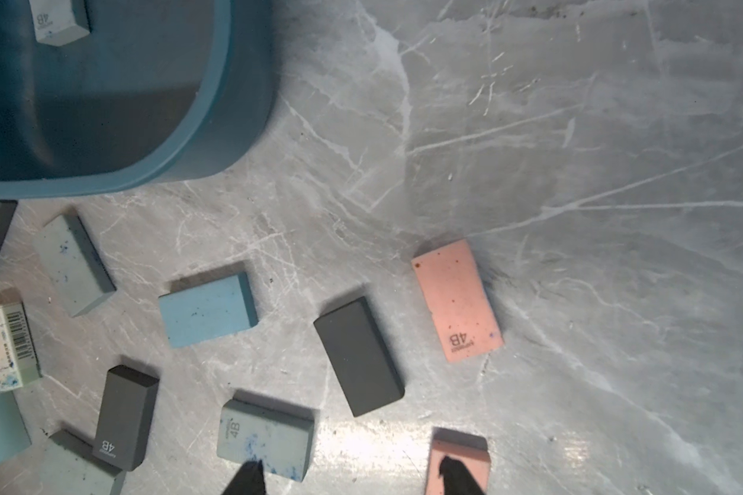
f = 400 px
If a person nudged the pink eraser at [450, 285] into line with the gripper, toward which side of the image would they nudge it?
left
Say whether the black eraser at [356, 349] is within 10 mm of the line the gripper points along. Reply YES or NO.
NO
